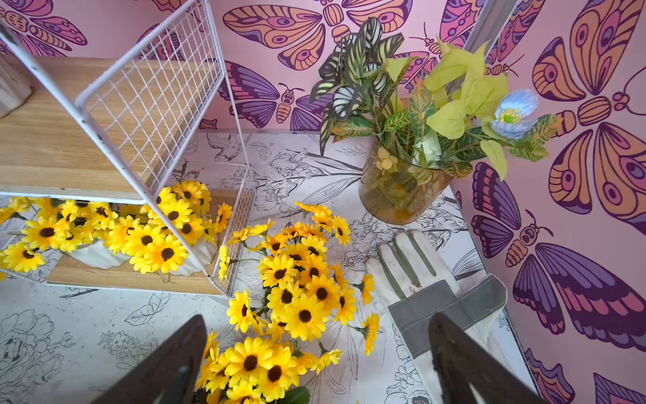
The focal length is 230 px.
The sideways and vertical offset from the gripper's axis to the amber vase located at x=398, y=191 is 13.6 centimeters right and 7.6 centimeters down.
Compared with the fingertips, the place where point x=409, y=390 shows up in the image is lower.
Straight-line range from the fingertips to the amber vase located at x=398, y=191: 33.0 centimeters.
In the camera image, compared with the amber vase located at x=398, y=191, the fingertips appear lower.
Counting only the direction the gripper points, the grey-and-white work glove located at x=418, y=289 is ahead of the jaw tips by 21.4 centimeters.
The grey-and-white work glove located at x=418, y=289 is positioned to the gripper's right.
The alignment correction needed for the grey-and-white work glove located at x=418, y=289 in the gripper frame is 16.7 centimeters right and 20.9 centimeters down.
